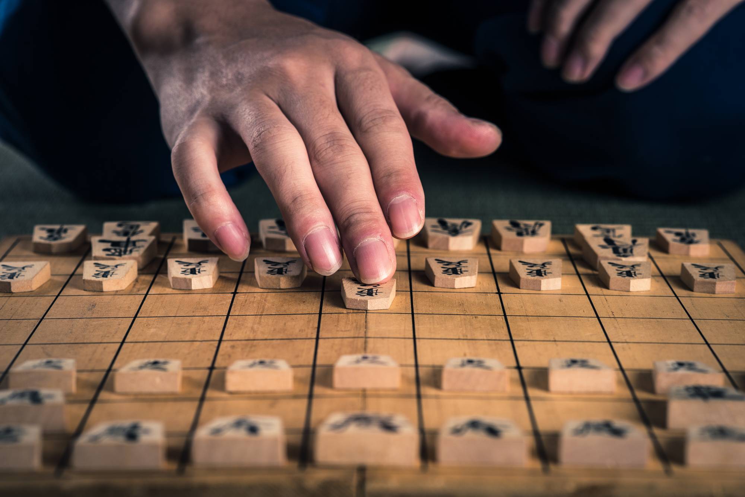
Depth to the pale wooden shogi piece located at (x=366, y=440), please. In centimetres, please.
About 31.2 centimeters.
